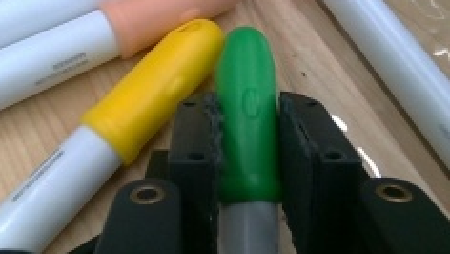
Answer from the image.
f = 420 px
Q1. How far into the scene is the bright green cap near (245, 69), counting from the camera?
Options: 15.8 centimetres | 9.3 centimetres
A1. 9.3 centimetres

Q2. I'd like to know the width of the bright green cap near (245, 69). (Unit: centimetres)
A2. 1.1 centimetres.

